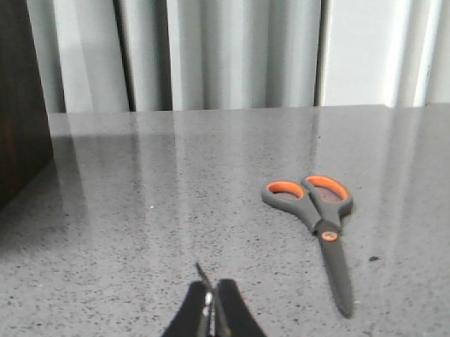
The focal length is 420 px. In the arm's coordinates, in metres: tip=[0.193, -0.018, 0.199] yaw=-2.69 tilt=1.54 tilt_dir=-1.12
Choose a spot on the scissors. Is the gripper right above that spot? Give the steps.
Scissors: pixel (323, 229)
Going straight down, the gripper lands: below the image
Offset right in the image: about 0.079 m
Offset up in the image: about 0.185 m
Image right, in the arm's axes = (cos(yaw), sin(yaw)) = (cos(-2.69), sin(-2.69)) = (-0.900, -0.436)
Image up, in the arm's axes = (-sin(yaw), cos(yaw)) = (0.436, -0.900)
Move = offset right * image right + offset up * image up = 0.079 * (-0.900, -0.436) + 0.185 * (0.436, -0.900) = (0.010, -0.201) m
New position = tip + move = (0.193, -0.018) + (0.010, -0.201) = (0.203, -0.219) m
Length of the move = sqrt(0.010^2 + (-0.201)^2) = 0.201 m
Lined up (within 0.02 m)? 0.201 >= 0.02, so no
